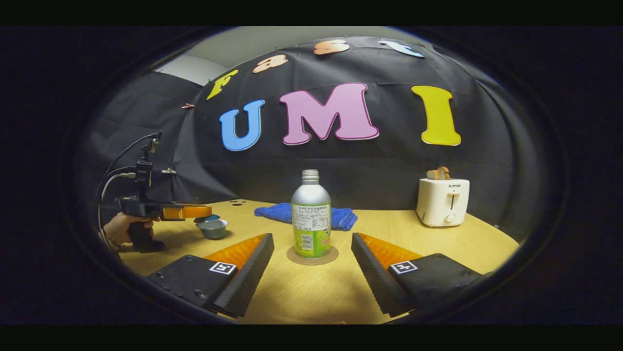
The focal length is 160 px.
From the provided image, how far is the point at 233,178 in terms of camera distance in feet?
2.583

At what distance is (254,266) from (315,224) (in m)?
0.147

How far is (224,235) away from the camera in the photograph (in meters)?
0.327

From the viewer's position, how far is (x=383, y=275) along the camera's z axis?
72 millimetres

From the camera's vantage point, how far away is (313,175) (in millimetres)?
244

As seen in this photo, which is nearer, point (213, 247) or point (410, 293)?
point (410, 293)

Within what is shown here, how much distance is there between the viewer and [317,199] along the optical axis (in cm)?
23.2

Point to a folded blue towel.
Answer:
(278, 212)

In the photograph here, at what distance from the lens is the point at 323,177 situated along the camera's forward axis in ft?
2.101

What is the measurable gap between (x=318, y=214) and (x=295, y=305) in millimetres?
148

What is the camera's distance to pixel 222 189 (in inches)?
30.97

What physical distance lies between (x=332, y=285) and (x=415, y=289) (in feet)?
0.486

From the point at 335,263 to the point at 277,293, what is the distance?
11.0cm

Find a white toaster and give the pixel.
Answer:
[443, 201]

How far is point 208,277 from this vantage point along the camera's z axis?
6.1cm

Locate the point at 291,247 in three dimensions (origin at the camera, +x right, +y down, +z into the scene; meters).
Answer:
(-0.030, 0.122, 0.288)

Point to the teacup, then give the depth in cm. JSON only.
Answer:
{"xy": [212, 228], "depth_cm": 29.2}

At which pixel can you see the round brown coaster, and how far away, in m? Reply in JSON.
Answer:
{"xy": [313, 261], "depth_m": 0.233}

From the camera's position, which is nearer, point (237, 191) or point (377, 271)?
point (377, 271)

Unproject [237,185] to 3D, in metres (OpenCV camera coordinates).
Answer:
(-0.367, -0.030, 0.792)

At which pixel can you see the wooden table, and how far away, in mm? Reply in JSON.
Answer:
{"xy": [311, 292], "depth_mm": 157}
